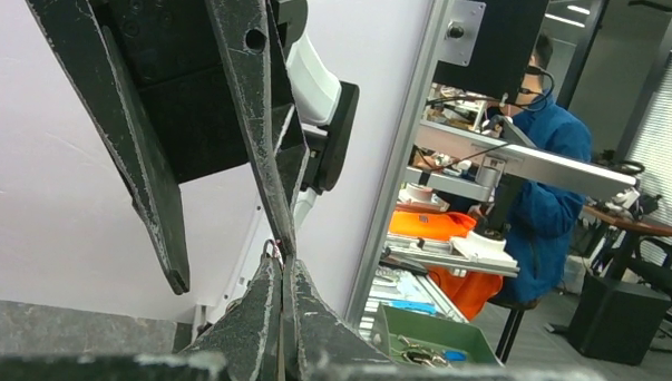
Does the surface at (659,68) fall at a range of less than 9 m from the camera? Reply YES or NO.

YES

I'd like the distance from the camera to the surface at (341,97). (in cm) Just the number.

54.9

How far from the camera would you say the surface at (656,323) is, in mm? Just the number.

2963

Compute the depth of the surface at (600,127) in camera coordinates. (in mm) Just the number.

4690

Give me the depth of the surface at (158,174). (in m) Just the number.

0.182

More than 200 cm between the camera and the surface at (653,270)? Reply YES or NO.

YES

